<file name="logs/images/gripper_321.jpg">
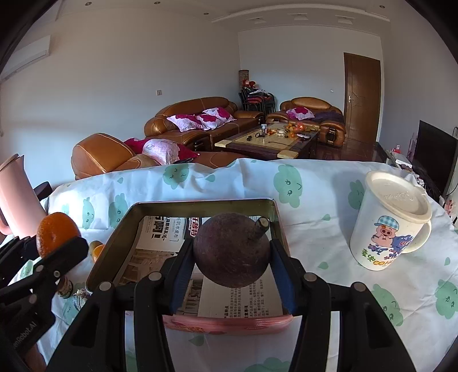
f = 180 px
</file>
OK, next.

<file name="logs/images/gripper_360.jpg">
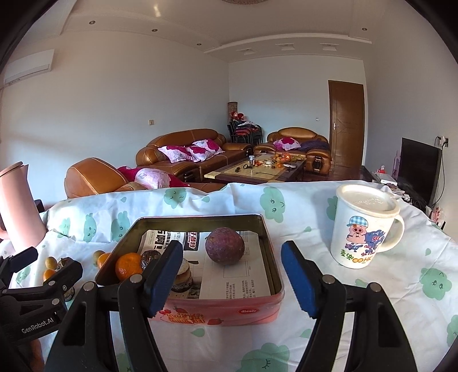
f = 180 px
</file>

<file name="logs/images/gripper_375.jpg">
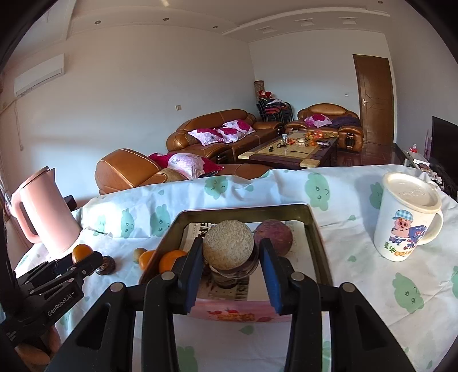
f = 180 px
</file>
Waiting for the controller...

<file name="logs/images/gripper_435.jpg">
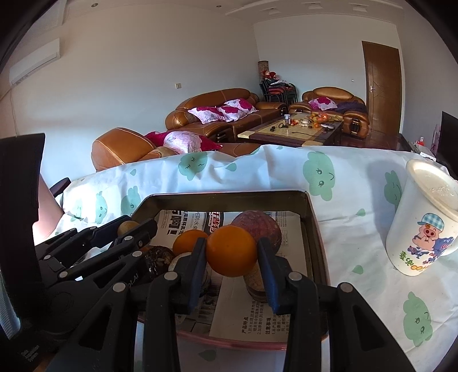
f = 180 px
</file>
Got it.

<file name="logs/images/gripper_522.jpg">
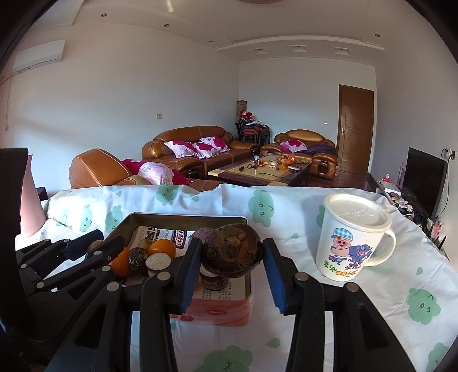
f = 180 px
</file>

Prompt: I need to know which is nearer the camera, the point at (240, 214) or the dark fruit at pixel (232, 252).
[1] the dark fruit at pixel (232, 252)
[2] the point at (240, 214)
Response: [1]

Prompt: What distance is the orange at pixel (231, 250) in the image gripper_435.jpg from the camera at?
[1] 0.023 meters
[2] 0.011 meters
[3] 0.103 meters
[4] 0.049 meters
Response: [3]

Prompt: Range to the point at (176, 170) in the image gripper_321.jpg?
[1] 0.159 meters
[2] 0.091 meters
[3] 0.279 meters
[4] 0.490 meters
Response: [3]

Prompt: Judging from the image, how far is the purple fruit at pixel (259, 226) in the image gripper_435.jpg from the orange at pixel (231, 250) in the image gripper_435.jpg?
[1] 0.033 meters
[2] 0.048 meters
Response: [2]

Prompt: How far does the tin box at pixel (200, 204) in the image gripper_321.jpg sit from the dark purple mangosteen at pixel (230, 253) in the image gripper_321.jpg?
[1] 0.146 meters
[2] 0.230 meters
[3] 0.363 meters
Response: [1]

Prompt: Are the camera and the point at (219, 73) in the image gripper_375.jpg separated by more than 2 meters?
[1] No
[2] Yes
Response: [2]

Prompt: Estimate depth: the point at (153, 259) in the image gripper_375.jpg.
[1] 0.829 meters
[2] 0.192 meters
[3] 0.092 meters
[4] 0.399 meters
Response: [2]

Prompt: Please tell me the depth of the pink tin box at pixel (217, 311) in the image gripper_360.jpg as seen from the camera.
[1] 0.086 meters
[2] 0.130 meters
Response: [2]

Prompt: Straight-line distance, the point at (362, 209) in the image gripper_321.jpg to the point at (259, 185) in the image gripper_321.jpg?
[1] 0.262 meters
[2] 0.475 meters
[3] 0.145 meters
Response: [3]

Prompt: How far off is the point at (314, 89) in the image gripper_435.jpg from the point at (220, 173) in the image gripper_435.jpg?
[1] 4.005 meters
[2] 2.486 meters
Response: [1]

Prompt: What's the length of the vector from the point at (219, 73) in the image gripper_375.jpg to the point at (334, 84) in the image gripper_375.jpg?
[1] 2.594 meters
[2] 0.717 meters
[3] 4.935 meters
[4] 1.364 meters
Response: [1]

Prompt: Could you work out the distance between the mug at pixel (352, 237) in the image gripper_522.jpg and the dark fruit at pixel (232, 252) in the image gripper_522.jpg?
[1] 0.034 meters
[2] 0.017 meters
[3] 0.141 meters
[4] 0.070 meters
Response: [3]

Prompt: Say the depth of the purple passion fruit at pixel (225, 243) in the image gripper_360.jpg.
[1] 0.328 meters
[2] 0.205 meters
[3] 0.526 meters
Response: [2]

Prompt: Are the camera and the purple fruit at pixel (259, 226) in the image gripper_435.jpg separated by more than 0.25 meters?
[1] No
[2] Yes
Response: [1]

